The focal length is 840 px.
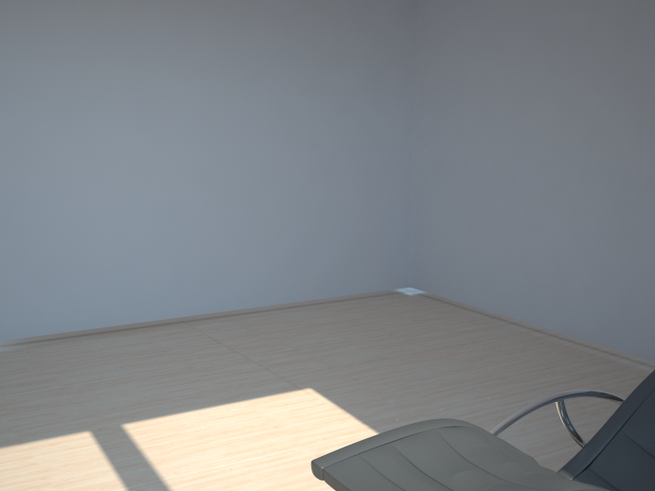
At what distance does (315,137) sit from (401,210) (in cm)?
116

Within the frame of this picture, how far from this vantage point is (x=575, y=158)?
6.17m

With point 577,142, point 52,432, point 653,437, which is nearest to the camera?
point 653,437

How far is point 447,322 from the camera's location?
22.5 feet

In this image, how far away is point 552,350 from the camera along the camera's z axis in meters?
6.09

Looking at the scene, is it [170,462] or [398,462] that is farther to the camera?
[170,462]

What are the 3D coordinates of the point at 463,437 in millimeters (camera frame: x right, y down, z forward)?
(434, 614, 2660)

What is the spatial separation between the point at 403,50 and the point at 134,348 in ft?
11.7

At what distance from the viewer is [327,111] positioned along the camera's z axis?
721cm

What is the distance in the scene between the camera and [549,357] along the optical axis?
592 cm

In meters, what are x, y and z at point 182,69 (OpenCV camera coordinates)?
(-1.11, -1.34, 6.48)

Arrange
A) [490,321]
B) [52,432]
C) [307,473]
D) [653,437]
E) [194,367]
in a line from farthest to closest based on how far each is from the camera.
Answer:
1. [490,321]
2. [194,367]
3. [52,432]
4. [307,473]
5. [653,437]

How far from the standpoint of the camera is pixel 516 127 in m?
6.66

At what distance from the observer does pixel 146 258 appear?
257 inches

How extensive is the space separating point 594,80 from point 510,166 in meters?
1.02

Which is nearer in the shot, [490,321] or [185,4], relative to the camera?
[185,4]

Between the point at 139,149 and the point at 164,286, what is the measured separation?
3.56 ft

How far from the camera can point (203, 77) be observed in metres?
6.58

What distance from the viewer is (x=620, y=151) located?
230 inches

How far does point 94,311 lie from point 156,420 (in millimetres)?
1967

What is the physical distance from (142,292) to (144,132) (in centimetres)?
124

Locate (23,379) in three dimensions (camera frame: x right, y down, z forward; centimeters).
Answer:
(-194, 86, 531)

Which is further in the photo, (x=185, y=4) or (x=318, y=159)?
(x=318, y=159)
